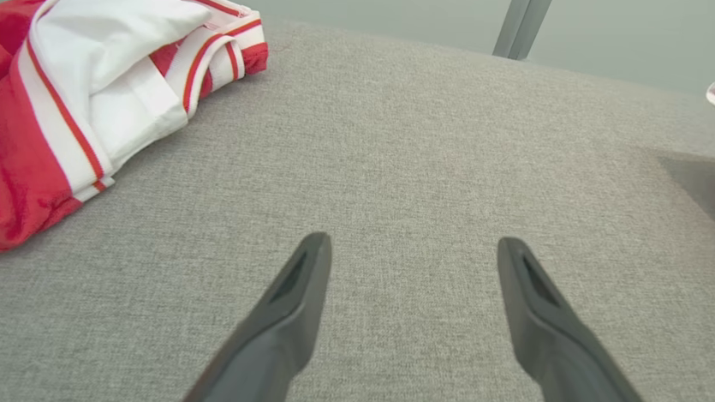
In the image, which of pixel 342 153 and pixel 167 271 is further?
pixel 342 153

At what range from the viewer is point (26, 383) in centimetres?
14.1

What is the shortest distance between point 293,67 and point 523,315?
0.844ft

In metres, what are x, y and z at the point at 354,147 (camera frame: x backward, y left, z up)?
(-0.245, 0.002, 0.031)

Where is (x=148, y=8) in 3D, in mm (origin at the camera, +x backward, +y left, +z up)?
(-216, 102, 94)

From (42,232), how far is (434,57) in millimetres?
294

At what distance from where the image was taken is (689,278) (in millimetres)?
210

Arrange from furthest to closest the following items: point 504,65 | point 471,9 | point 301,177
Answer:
point 471,9 > point 504,65 > point 301,177

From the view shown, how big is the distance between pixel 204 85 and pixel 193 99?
14 millimetres

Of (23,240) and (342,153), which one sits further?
(342,153)

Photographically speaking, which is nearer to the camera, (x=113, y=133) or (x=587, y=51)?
(x=113, y=133)

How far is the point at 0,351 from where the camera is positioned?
0.147m

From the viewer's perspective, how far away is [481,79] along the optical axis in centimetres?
33.5

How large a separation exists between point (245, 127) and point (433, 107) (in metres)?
0.127

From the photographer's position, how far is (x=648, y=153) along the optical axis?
29.0 cm

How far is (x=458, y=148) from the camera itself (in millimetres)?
260

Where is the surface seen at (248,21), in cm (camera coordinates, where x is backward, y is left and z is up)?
(-26.4, 6.5, 10.9)

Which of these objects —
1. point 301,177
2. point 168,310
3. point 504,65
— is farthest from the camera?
point 504,65

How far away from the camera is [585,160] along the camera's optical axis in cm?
27.1

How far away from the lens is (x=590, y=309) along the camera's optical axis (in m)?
0.189

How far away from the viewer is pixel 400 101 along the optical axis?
0.290 meters

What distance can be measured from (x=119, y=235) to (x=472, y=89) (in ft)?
0.837

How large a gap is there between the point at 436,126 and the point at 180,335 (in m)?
0.192
